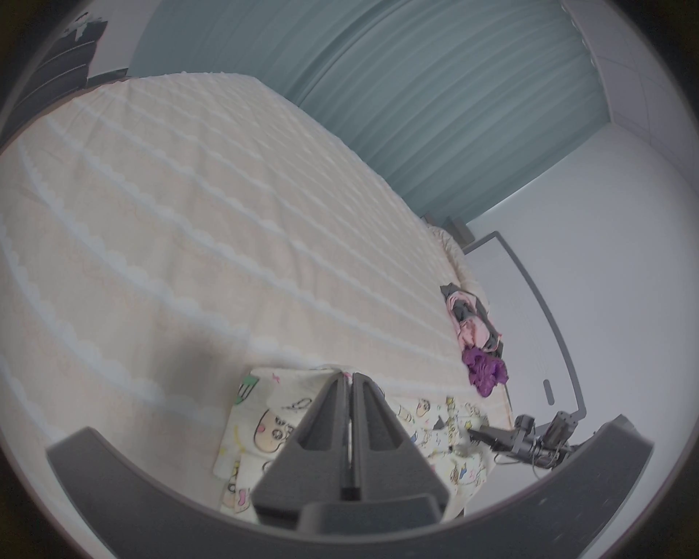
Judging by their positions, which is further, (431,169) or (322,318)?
(431,169)

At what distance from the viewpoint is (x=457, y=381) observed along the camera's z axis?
1.435 ft

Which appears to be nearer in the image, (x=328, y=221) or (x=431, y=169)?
(x=328, y=221)

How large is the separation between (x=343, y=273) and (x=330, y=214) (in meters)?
0.15

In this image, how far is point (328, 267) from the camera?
0.981 feet

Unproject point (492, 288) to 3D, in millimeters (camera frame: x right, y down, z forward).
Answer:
(1082, 64, 1201)

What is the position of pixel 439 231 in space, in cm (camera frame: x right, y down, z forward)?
(69.5, -36.6, 132.4)

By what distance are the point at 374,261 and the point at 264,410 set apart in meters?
0.35

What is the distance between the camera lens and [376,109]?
0.94m

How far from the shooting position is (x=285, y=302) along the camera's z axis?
213 millimetres

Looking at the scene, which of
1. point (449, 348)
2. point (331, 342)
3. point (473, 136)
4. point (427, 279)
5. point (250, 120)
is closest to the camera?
point (331, 342)

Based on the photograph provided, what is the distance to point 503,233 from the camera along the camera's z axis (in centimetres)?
129.5

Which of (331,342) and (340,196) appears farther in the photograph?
(340,196)

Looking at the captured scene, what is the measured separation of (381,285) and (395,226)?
15.24 inches

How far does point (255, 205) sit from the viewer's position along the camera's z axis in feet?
0.82

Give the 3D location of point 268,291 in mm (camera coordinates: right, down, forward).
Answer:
(-89, 13, 205)

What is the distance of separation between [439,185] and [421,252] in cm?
92.6

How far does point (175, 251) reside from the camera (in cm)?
14.5

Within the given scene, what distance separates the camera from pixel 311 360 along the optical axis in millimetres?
199

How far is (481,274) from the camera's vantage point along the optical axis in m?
1.31

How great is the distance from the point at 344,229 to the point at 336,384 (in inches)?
13.93

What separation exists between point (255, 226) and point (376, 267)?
0.27 metres

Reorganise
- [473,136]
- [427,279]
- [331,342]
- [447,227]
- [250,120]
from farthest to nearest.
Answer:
1. [447,227]
2. [473,136]
3. [427,279]
4. [250,120]
5. [331,342]
